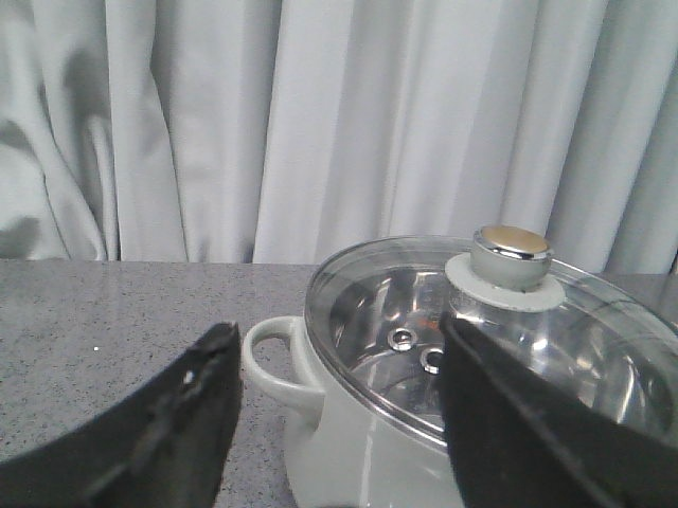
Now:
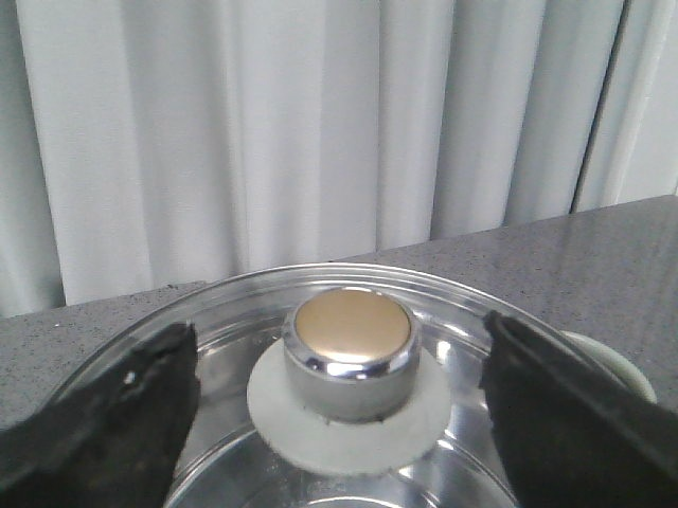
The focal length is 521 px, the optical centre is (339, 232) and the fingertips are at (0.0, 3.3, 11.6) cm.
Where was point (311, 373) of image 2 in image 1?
[493, 253]
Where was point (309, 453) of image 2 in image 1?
[485, 295]
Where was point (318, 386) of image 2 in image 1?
[495, 261]
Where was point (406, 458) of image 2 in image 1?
[538, 307]
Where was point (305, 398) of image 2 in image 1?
[481, 275]
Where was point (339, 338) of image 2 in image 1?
[508, 241]
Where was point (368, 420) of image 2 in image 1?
[516, 290]
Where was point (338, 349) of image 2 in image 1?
[508, 245]
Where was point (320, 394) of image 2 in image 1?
[494, 267]
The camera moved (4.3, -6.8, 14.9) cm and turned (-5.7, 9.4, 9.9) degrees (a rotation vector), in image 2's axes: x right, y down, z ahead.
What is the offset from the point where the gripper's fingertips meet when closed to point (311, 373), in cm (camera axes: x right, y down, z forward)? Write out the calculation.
Match in image 1: (493, 253)
Lens distortion: small
Corrected for the turn = (493, 253) rotated by (5.7, -9.4, -9.9) degrees = (401, 183)
Parallax in y = 183 - 373 = -190 px
Pixels from centre = 183 - 232 = -49 px
Depth = (focal length * move down - pixels from centre * move ahead) / parallax = (521 * (-6.8) - (-49) * 14.9) / (-190) = (-3542.8 - (-730.1)) / (-190) = -2812.7 / (-190) = 14.8 cm
Right of the camera = (x - centre x) * depth / focal length = (311 - 339) * 14.8 / 521 = -0.8 cm
Down from the camera = (y - centre y) * depth / focal length = (373 - 232) * 14.8 / 521 = 4.0 cm
Offset = (right, down, depth) - fingertips = (-0.8, 4.0, 14.8) - (0.0, 3.3, 11.6) = (-0.8, 0.7, 3.2) cm
Between the fingers? no
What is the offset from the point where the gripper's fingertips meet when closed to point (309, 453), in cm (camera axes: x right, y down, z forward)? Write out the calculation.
Match in image 1: (485, 295)
Lens distortion: small
Corrected for the turn = (485, 295) rotated by (5.7, -9.4, -9.9) degrees = (400, 224)
Parallax in y = 224 - 453 = -229 px
Pixels from centre = 224 - 232 = -8 px
Depth = (focal length * move down - pixels from centre * move ahead) / parallax = (521 * (-6.8) - (-8) * 14.9) / (-229) = (-3542.8 - (-119.2)) / (-229) = -3423.6 / (-229) = 15.0 cm
Right of the camera = (x - centre x) * depth / focal length = (309 - 339) * 15.0 / 521 = -0.9 cm
Down from the camera = (y - centre y) * depth / focal length = (453 - 232) * 15.0 / 521 = 6.4 cm
Offset = (right, down, depth) - fingertips = (-0.9, 6.4, 15.0) - (0.0, 3.3, 11.6) = (-0.9, 3.1, 3.4) cm
Between the fingers? no
